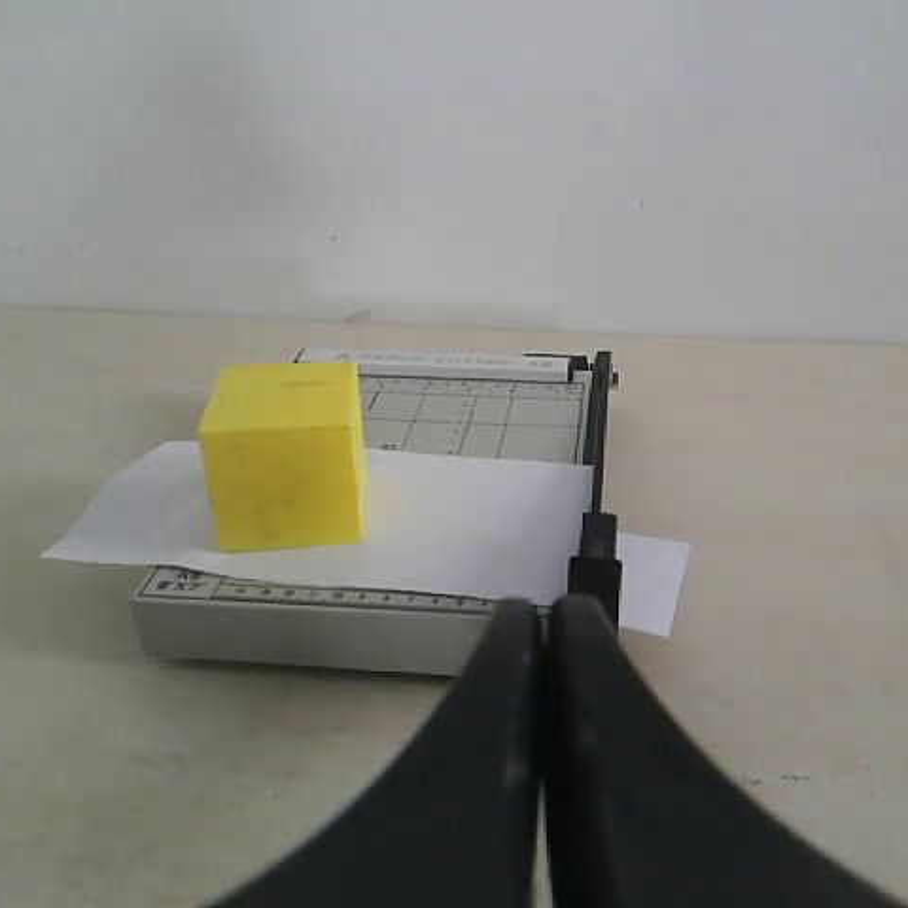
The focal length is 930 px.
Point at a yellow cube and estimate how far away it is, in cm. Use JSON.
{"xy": [286, 456], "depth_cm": 38.3}
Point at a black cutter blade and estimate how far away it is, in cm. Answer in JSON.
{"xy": [594, 443], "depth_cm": 46.6}
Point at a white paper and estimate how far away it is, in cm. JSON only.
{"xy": [460, 521], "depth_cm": 42.0}
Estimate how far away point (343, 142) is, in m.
0.645
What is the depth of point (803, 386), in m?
0.615
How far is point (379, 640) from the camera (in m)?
0.376
